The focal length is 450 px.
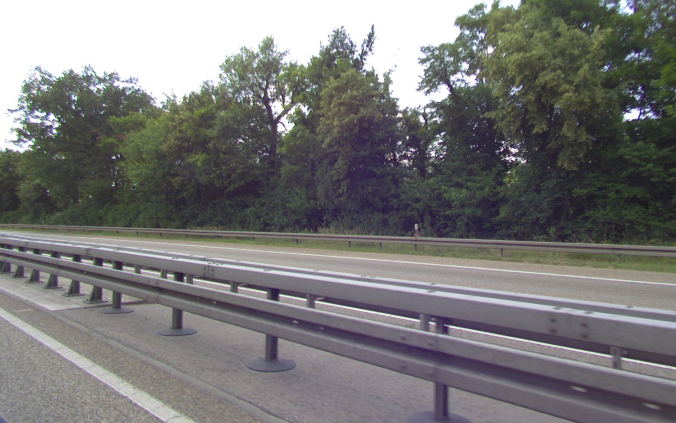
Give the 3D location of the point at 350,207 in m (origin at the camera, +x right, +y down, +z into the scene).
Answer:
(0.72, -0.21, 24.99)

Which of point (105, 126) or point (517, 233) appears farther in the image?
point (105, 126)

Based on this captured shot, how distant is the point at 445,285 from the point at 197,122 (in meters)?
28.7

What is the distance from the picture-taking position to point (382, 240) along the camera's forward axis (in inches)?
822

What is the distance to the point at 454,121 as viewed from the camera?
875 inches

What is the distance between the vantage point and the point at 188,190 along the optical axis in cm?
3473

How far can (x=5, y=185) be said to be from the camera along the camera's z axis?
72088 millimetres

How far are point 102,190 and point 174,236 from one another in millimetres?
19086

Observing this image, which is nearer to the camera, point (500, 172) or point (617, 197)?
point (617, 197)

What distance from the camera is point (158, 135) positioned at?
40.9 metres

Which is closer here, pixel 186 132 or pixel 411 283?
pixel 411 283

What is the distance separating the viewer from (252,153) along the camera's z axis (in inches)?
1327

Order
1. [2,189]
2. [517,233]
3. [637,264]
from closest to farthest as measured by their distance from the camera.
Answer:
1. [637,264]
2. [517,233]
3. [2,189]

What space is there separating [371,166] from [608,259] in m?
12.7

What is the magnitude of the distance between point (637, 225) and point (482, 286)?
31.5ft

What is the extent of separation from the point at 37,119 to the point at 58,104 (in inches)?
350

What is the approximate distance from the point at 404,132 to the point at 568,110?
9.45m

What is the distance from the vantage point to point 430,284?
466 inches

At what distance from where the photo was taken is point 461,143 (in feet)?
84.2

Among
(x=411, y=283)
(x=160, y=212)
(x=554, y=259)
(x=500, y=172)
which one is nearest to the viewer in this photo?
(x=411, y=283)

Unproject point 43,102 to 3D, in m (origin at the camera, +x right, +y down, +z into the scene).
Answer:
(-31.49, -11.34, 49.38)

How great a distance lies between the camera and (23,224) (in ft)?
222

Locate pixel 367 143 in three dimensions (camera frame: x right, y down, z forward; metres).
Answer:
(1.67, -3.74, 25.40)
